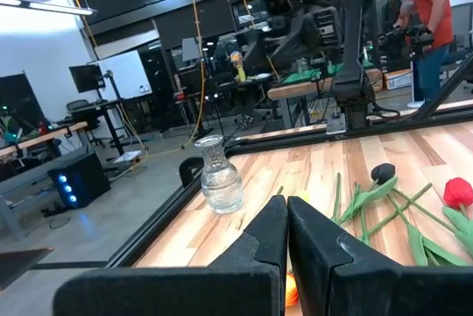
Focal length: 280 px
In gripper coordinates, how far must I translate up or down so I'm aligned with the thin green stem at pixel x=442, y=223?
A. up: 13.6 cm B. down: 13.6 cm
B
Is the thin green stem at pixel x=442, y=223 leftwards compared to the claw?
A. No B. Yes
A
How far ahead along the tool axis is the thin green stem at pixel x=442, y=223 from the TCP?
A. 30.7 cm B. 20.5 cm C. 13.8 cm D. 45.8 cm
B
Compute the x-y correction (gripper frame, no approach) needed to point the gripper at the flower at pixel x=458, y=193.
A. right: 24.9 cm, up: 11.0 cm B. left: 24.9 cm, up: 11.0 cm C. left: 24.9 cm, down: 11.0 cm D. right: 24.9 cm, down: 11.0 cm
D
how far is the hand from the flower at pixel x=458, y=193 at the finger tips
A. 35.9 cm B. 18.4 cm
A
